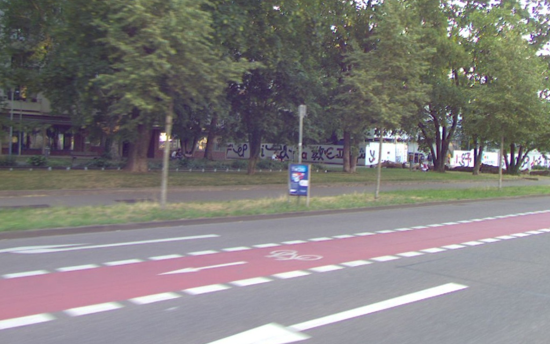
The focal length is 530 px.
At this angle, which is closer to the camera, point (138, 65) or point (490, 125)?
point (138, 65)

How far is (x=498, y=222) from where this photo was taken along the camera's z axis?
44.4 ft

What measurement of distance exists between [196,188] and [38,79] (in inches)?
263

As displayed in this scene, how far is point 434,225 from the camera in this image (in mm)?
12930

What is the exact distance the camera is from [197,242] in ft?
30.7

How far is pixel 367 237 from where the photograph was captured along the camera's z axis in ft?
34.4

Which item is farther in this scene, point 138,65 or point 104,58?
point 104,58

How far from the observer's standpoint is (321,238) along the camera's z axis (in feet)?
33.5

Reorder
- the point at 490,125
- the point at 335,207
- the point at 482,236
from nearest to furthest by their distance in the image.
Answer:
the point at 482,236, the point at 335,207, the point at 490,125

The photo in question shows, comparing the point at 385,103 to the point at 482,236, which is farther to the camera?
the point at 385,103

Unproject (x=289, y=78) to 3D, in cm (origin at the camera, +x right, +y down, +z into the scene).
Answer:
(58, -385, 2272)

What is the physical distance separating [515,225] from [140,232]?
343 inches

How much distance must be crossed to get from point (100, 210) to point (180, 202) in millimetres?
2744

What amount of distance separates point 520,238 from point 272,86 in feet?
46.7

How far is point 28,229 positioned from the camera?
31.4 ft

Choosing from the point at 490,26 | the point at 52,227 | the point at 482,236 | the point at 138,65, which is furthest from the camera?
the point at 490,26

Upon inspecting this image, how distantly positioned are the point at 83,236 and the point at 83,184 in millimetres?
7611

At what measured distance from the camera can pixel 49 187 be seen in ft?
51.5

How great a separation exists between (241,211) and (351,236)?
380cm

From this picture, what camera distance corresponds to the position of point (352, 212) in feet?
50.9

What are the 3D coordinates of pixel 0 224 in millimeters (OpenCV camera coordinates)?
(-5146, 954, 9604)

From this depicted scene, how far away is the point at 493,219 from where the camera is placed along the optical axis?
14.2 m

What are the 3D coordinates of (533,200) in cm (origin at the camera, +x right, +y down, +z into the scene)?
(970, 104, 2113)
